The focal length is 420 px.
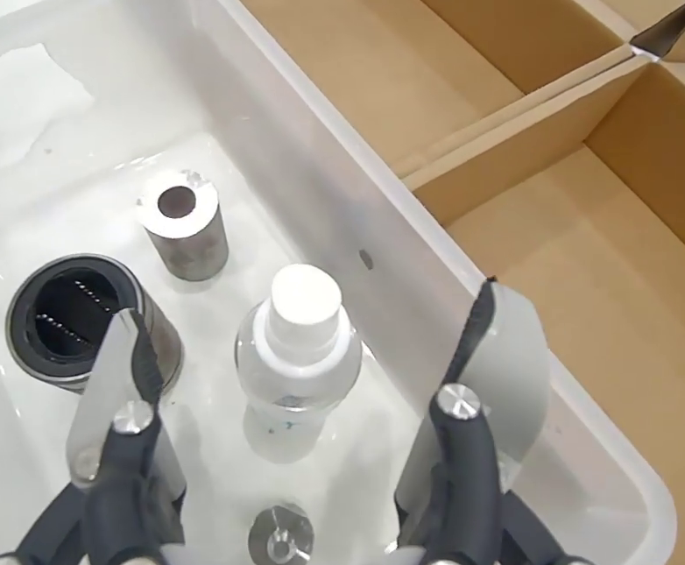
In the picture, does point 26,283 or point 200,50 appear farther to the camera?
point 200,50

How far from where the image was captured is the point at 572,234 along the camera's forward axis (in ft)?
0.88

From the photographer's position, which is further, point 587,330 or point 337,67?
point 337,67

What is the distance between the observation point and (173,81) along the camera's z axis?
23.2 cm

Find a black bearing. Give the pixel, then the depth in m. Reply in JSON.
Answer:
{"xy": [65, 327], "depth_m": 0.170}

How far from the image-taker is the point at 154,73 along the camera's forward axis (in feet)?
0.73

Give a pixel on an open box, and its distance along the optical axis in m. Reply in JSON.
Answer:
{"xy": [639, 348], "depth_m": 0.242}

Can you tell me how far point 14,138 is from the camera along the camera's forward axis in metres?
0.20

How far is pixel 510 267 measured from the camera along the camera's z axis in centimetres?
25.3

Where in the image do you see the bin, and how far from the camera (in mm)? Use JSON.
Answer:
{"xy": [377, 245], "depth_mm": 175}

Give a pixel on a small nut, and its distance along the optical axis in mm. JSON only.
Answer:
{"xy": [281, 540], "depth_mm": 184}

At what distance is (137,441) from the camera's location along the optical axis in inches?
3.07

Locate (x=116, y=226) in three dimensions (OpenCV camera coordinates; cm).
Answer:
(-13.4, -3.3, 23.9)

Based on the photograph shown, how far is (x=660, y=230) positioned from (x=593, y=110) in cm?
9.5

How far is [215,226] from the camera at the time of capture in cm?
20.4

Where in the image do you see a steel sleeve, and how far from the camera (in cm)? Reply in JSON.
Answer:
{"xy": [185, 231], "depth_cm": 18.8}

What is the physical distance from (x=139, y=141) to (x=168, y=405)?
0.16 meters

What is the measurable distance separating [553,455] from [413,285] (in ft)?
0.25

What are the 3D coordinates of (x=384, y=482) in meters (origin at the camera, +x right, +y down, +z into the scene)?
(0.020, 0.099, 0.203)

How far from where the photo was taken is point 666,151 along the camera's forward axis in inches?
10.30

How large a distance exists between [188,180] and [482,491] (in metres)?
0.18

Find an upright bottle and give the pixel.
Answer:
(299,358)

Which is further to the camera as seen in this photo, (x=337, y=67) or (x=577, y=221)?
(x=337, y=67)
